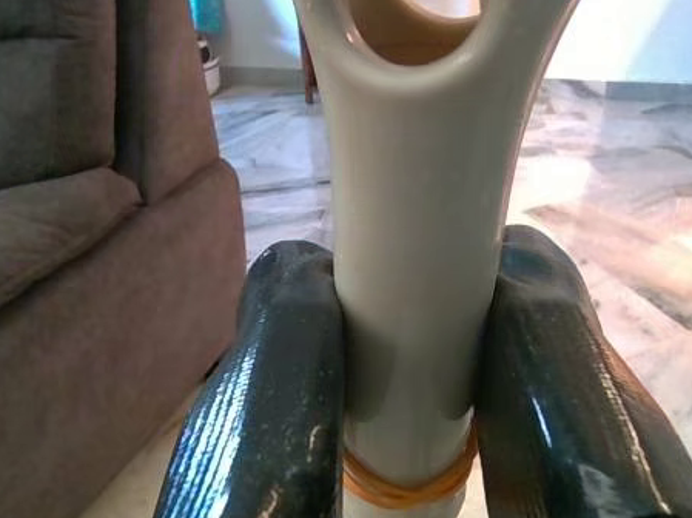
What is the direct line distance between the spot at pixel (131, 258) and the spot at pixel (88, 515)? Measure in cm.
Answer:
Somewhere around 43.1 centimeters.
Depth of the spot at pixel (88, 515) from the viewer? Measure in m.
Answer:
Roughly 1.014 meters.
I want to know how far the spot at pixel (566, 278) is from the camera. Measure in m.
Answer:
0.082 meters.
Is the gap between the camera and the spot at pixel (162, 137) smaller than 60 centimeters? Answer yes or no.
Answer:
no
